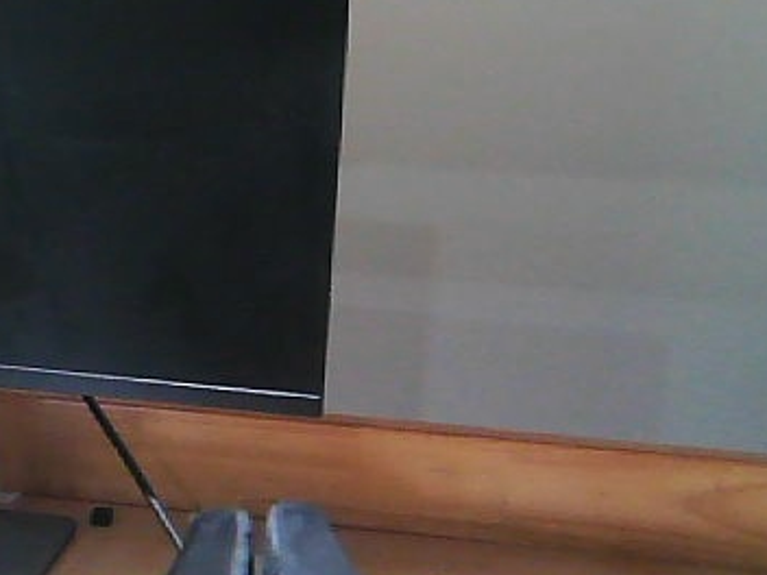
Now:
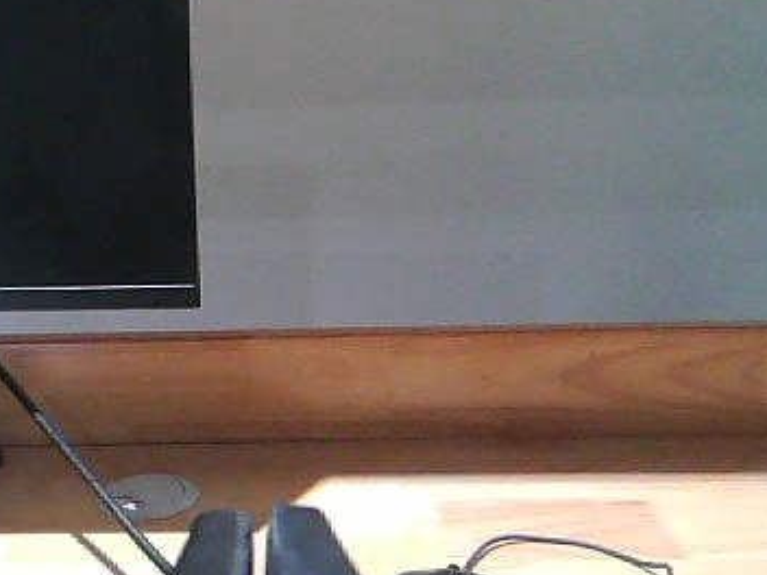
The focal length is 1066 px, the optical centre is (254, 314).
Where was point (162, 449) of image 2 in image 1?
hidden
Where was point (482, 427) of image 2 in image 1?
[595, 544]
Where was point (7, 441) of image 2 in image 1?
[118, 498]
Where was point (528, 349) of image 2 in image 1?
[652, 472]
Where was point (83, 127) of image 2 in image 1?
[227, 233]
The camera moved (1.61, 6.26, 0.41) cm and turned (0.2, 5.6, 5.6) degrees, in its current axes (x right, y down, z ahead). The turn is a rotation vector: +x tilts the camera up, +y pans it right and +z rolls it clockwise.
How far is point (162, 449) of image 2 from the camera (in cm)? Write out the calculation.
In image 1: hidden, so can't triangulate
Depth ≈ 79.7 cm
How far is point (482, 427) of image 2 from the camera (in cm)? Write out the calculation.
In image 1: (595, 544)
Lens distortion: small
Corrected for the turn = (595, 544) rotated by (-0.2, -5.6, -5.6) degrees = (504, 513)
Parallax in y = 513 − 427 = 86 px
Pixels from centre = 513 − 314 = 199 px
Depth = (focal length × move down − pixels from centre × move ahead) / parallax = (1066 × 6.26 − 199 × 0.41) / 86 = (6673.16 − 81.59) / 86 = 6591.57 / 86 = 76.6 cm
